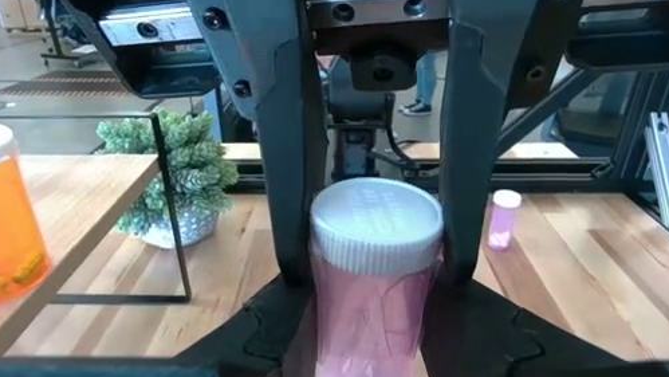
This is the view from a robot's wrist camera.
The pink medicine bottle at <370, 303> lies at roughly 8.8 centimeters from the camera.
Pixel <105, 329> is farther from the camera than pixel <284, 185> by 27.9 centimeters.
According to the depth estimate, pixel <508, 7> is 8.6 centimeters from the camera.
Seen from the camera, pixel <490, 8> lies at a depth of 8.6 centimeters.
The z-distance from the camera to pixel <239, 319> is 6.9 centimeters.
